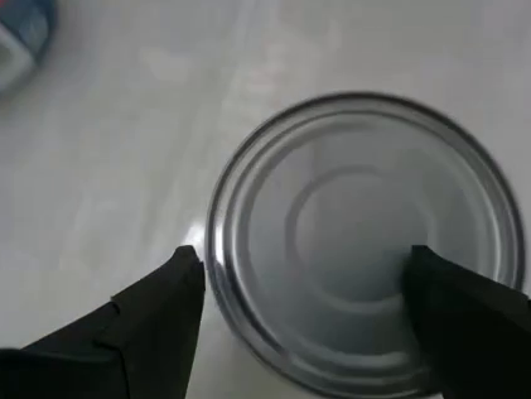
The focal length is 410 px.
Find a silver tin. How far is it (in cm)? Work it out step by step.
Location: (360, 179)
Edges: (261, 359), (456, 125)
Size in pixels = √((456 − 261)² + (359 − 125)²) = 305 px
True size ≈ 8.4 cm
Distance from the camera = focal length × true size / size in pixels = 410 × 8.4 / 305 = 11.3 cm
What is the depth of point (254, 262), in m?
0.111
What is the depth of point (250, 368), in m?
0.136
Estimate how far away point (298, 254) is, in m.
0.111
